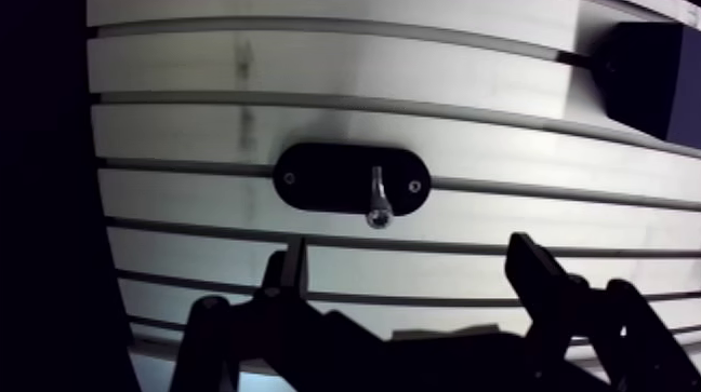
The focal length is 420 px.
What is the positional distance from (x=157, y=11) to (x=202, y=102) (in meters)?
0.073

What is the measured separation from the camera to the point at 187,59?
25.1cm

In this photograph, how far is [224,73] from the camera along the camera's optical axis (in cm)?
25.5

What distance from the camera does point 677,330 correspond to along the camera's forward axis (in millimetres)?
350

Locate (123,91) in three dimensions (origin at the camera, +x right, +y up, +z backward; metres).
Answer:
(-0.162, 0.076, -0.259)

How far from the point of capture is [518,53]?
255 millimetres

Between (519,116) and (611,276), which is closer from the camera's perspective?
(519,116)

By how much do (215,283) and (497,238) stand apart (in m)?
0.223

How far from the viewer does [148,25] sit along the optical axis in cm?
24.7

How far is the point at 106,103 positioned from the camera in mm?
262

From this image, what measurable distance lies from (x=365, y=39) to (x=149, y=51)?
14.6 cm

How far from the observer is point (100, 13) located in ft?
0.771

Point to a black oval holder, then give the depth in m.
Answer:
[345,178], 0.267 m

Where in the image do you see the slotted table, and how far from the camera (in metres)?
[204, 133], 0.270 metres

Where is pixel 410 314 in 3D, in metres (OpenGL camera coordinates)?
(0.049, -0.096, -0.324)

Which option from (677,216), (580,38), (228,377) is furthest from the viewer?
(677,216)

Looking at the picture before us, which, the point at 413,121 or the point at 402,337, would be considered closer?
the point at 413,121

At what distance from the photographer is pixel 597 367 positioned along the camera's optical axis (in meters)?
0.348

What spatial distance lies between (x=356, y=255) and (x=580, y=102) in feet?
0.658
